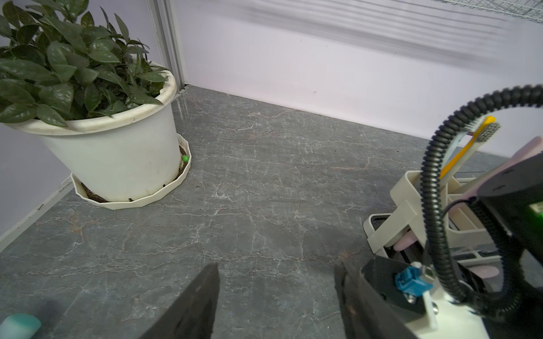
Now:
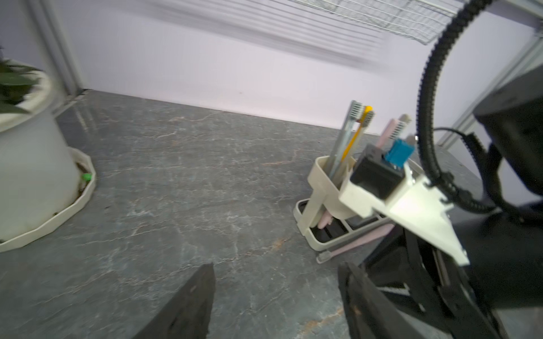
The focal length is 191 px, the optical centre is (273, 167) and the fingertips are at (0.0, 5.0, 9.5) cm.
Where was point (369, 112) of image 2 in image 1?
[491, 124]
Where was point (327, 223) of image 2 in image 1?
[408, 246]
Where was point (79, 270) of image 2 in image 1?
[176, 235]
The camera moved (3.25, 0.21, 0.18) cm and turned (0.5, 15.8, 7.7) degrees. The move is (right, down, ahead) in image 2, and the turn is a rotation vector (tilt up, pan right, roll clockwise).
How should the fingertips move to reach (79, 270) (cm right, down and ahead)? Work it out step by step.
In image 1: (176, 235)
Lens distortion: small
With the camera's turn undone = (176, 235) rotated by (-0.5, -15.8, -7.7) degrees = (110, 270)
Parallax in x = 110 - 79 = 31 px
Pixels from centre = 110 - 273 = -163 px
Depth = (focal length * move right - pixels from centre * move ahead) / parallax = (191 * 3.25 - (-163) * 0.18) / 31 = (620.75 - (-29.34)) / 31 = 650.09 / 31 = 21.0 cm
Right of the camera: about -21.5 cm
Down from the camera: about 10.7 cm
From the fingertips = (right, down, depth) - fingertips = (-21.5, 10.7, 21.0) - (0.0, 5.0, 9.5) = (-21.5, 5.7, 11.5) cm
Between the fingers? no
